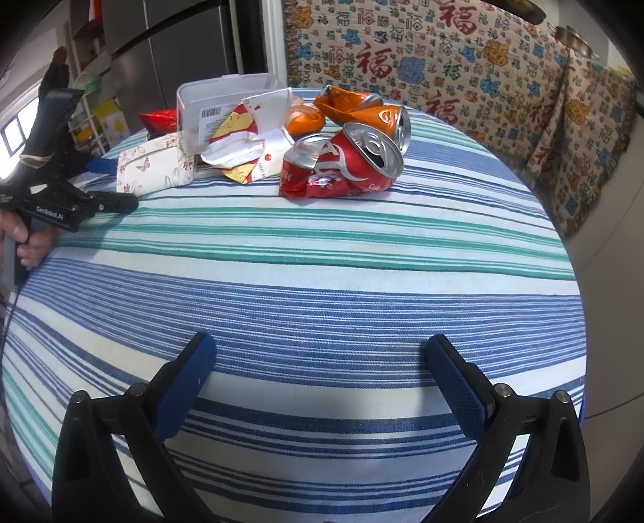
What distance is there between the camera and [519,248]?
0.507ft

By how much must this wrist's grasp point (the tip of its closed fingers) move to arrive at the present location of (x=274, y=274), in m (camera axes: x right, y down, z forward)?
(-0.027, -0.032, 0.011)

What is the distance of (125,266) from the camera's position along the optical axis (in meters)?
0.143

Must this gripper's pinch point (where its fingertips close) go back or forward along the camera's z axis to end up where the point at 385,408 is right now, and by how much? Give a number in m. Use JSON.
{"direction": "back", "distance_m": 0.033}

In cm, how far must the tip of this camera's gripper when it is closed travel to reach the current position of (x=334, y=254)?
4.9

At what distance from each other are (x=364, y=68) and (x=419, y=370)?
0.873 metres

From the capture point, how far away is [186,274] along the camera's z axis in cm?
14.0

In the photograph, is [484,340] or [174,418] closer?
[174,418]

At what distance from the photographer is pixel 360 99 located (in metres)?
0.183

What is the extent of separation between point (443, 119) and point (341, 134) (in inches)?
30.73

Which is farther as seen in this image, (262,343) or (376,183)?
(376,183)

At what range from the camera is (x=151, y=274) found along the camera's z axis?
139 millimetres

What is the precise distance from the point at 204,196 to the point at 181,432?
0.174m

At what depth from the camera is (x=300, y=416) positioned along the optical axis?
0.312 ft

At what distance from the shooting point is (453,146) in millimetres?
253

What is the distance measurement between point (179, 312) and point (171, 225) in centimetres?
8.0

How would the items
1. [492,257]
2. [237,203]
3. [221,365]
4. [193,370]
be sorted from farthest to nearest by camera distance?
[237,203]
[492,257]
[221,365]
[193,370]

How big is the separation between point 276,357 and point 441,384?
77mm

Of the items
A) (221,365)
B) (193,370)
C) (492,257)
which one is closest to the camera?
(193,370)

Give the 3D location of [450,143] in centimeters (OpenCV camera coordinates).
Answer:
(16.8, -15.9, 26.0)

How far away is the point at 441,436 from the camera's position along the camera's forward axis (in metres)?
0.086

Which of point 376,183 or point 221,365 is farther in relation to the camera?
point 376,183

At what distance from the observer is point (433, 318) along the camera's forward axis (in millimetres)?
123

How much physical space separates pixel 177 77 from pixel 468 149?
1.153 metres

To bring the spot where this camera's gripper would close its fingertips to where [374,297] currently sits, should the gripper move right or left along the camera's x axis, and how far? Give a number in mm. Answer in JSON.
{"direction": "right", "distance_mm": 28}

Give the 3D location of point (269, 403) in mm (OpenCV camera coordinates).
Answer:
(-23, 61, 98)

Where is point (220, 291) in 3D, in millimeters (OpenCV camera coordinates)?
(-57, 14, 133)
